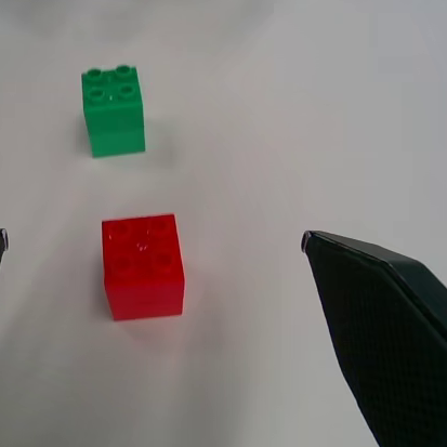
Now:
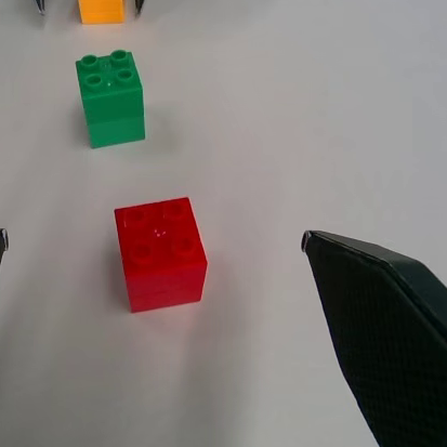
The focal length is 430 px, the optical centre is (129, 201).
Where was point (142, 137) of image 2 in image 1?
[142, 150]
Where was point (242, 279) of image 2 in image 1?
[225, 298]
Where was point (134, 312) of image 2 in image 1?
[117, 321]
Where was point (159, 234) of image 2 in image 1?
[141, 248]
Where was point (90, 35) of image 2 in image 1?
[100, 45]
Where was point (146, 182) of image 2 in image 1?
[142, 195]
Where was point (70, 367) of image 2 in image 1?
[49, 370]
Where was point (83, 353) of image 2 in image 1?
[63, 358]
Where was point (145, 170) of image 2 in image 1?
[142, 183]
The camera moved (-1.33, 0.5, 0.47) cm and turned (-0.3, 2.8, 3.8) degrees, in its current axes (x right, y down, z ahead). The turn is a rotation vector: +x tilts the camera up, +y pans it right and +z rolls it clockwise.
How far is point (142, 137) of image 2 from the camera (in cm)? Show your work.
In image 1: (142, 150)
Lens distortion: small
With the camera's turn undone = (142, 150) rotated by (0.3, -2.8, -3.8) degrees = (118, 148)
Disparity in x = 118 - 142 = -24 px
Pixels from centre = 118 - 129 = -11 px
Depth = (focal length * move right - pixels from centre * move ahead) / disparity = (430 * (-1.33) - (-11) * 0.47) / (-24) = (-571.9 - (-5.17)) / (-24) = -566.73 / (-24) = 23.6 cm
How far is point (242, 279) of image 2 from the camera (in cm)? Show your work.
In image 1: (225, 298)
Lens distortion: small
With the camera's turn undone = (225, 298) rotated by (0.3, -2.8, -3.8) degrees = (209, 289)
Disparity in x = 209 - 242 = -33 px
Pixels from centre = 209 - 129 = 80 px
Depth = (focal length * move right - pixels from centre * move ahead) / disparity = (430 * (-1.33) - 80 * 0.47) / (-33) = (-571.9 - 37.6) / (-33) = -609.5 / (-33) = 18.5 cm
